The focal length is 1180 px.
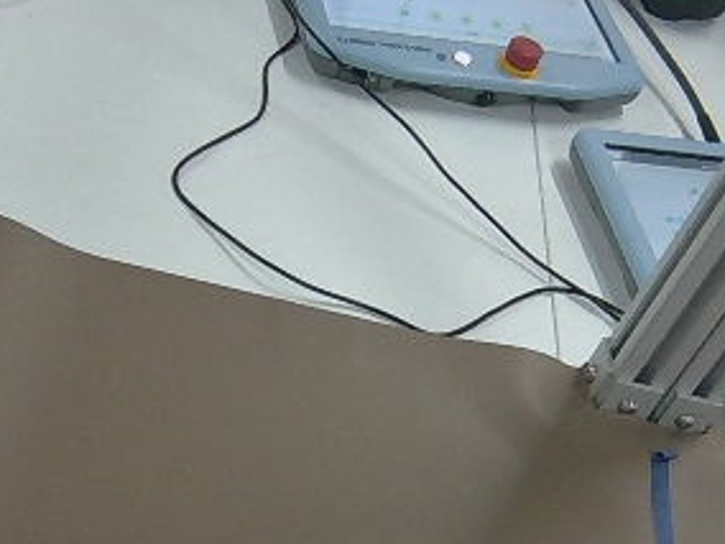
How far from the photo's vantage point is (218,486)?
1.675ft

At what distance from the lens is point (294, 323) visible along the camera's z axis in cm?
59.8

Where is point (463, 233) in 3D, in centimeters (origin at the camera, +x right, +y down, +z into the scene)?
(7.3, -2.7, 87.2)

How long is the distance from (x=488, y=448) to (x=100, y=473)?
0.189 meters

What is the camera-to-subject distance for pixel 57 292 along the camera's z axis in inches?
22.30

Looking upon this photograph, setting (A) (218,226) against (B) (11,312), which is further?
(A) (218,226)

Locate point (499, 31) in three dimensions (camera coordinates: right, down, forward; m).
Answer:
(0.115, -0.201, 1.038)

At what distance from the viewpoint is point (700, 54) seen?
1171 millimetres

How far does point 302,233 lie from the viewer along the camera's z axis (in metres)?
0.820

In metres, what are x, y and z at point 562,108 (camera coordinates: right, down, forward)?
(0.169, -0.136, 1.034)

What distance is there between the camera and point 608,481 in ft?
1.896

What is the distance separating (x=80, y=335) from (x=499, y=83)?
20.51 inches

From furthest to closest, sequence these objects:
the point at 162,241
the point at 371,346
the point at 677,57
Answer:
the point at 677,57
the point at 162,241
the point at 371,346

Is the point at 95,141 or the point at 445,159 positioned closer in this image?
the point at 95,141

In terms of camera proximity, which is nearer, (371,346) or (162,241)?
(371,346)

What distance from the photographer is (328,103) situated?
94.2 centimetres

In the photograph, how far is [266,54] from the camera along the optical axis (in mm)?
965

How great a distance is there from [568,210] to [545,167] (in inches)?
2.05

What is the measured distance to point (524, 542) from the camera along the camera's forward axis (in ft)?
1.757

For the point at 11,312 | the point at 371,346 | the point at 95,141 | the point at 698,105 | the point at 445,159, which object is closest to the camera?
the point at 11,312

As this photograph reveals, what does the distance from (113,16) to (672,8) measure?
22.10 inches

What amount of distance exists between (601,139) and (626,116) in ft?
0.332

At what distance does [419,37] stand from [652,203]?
23.3 centimetres
